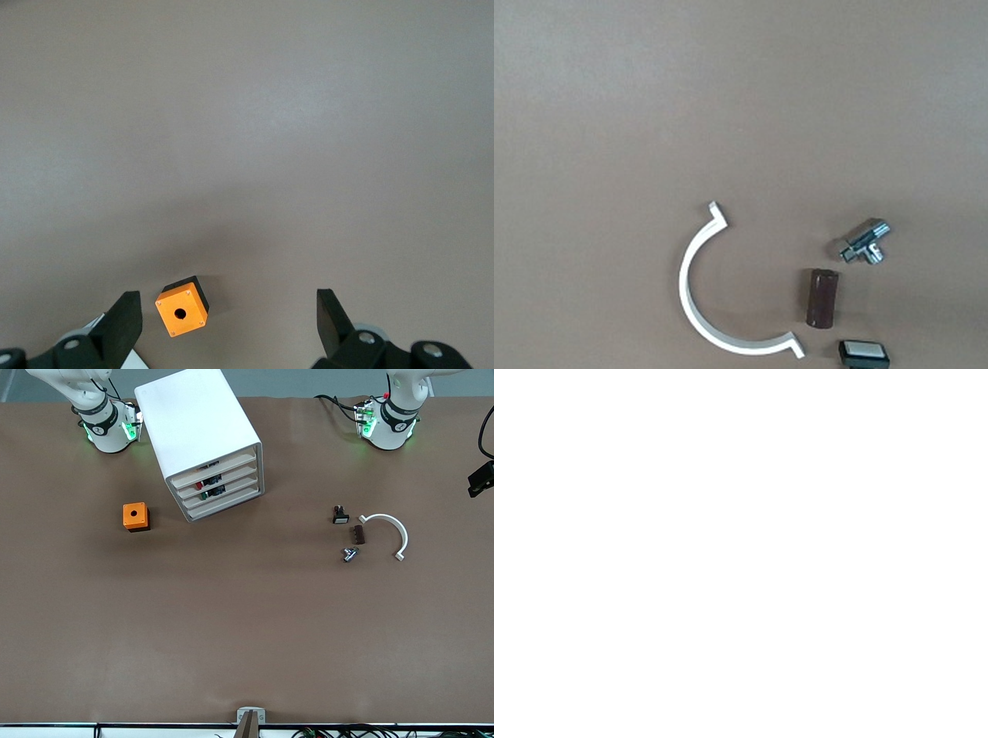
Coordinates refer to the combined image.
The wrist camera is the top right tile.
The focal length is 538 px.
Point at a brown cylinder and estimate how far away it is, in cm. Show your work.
Pixel: (822, 296)
Edges: (818, 328), (825, 269)
Size in pixels = √((825 - 818)² + (328 - 269)²) = 59 px
Actual size ≈ 6.5 cm
Depth = focal length · actual size / size in pixels = 538 · 6.5 / 59 = 59.3 cm
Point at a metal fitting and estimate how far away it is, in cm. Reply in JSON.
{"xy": [865, 243], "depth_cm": 57.2}
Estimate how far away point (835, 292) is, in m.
0.585
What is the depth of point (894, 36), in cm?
54.9
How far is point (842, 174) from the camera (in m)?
0.580
